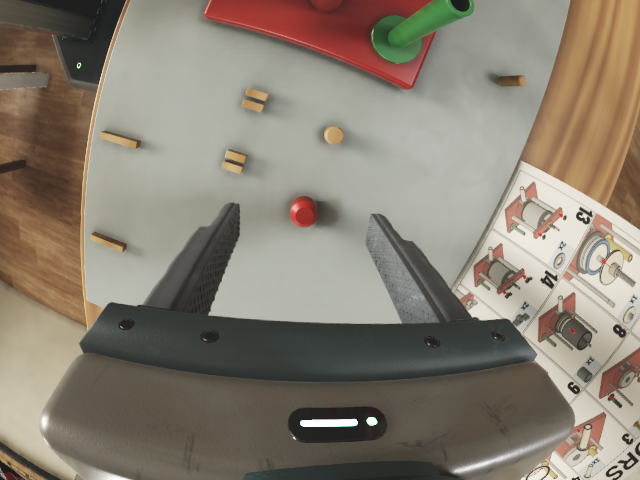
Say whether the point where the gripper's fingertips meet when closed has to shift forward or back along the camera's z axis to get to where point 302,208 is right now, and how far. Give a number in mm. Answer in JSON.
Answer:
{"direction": "forward", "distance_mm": 20}

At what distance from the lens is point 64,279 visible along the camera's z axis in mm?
1163

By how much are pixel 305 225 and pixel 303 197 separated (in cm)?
2.3

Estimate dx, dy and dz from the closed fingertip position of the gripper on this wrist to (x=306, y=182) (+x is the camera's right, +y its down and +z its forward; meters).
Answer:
(0.000, -0.035, 0.030)

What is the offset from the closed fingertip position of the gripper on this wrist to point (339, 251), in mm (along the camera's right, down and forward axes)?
(28, 21, 58)

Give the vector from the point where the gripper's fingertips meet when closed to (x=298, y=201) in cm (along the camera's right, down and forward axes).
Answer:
(-0.6, -1.9, 2.3)

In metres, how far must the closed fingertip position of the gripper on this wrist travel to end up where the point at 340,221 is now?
0.05

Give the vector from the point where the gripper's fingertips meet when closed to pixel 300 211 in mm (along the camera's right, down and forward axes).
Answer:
(-4, -11, 21)

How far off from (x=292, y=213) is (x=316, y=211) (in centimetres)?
1.9

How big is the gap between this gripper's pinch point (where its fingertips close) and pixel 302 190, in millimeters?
43

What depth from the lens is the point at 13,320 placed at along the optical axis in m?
1.01

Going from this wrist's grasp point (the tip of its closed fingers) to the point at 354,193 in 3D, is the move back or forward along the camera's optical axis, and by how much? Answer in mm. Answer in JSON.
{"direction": "forward", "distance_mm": 36}

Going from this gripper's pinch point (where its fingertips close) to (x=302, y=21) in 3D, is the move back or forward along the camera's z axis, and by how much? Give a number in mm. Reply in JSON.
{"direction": "back", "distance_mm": 38}

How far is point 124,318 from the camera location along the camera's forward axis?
0.07 meters

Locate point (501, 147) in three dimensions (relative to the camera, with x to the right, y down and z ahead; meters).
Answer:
(0.168, -0.085, 0.234)

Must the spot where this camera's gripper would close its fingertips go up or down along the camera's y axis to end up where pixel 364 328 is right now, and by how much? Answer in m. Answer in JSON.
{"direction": "down", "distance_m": 0.035}

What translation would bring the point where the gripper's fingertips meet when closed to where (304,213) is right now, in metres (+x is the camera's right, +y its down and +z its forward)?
(-0.001, -0.009, 0.021)

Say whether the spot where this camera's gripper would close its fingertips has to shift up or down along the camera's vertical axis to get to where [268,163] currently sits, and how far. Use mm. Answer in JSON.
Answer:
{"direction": "up", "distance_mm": 49}

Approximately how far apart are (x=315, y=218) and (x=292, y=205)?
0.068 feet

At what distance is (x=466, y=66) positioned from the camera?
7.97 inches
